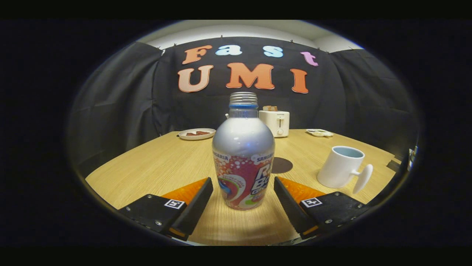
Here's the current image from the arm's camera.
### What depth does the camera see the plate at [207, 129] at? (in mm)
Around 594 mm.

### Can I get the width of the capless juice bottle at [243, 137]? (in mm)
57 mm

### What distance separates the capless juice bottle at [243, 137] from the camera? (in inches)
Around 3.9 in.

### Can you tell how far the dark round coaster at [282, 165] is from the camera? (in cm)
24.8 cm.

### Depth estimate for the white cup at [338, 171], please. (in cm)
Around 13.0 cm.

